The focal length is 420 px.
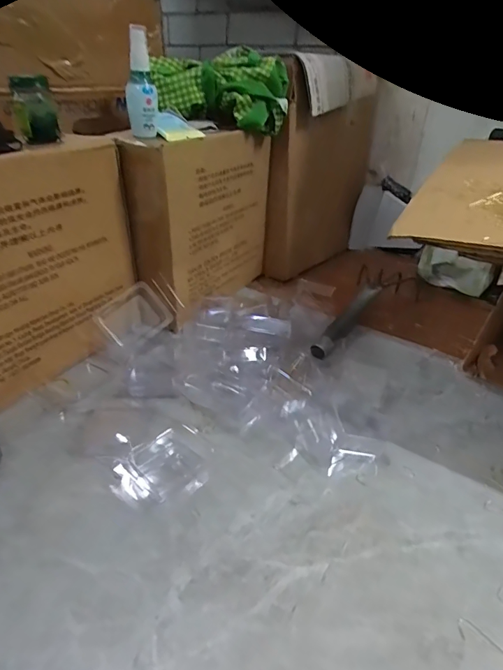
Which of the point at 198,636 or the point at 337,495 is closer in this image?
the point at 198,636

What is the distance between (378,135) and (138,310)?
2.302 feet

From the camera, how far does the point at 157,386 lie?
23.97 inches

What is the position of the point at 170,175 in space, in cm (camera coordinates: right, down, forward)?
(-10.6, -20.7, 55.0)

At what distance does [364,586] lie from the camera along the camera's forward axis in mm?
346

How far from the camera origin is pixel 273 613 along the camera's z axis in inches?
13.01

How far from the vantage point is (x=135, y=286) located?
0.63m

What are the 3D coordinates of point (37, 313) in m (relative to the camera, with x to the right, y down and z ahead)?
(-0.261, -0.027, 0.516)

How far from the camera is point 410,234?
1.489 feet

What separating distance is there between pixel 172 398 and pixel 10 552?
23.0cm

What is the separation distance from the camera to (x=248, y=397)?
528 millimetres

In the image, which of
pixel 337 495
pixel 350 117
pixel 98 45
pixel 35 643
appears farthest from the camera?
pixel 350 117

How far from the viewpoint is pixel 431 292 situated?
895 millimetres

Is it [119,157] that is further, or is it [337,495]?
[119,157]

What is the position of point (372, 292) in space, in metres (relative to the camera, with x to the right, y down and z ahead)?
(0.205, -0.071, 0.715)

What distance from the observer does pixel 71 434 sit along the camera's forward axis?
0.47 metres

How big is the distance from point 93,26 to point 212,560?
0.82 meters

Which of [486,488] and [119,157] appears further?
[119,157]

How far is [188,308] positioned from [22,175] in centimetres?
28.2

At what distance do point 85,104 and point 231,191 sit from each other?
0.965ft

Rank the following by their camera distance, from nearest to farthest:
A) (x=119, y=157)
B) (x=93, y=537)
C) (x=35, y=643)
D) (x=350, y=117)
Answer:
(x=35, y=643) < (x=93, y=537) < (x=119, y=157) < (x=350, y=117)

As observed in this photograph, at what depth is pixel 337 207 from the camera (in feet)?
3.13

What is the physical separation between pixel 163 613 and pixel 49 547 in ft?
0.39
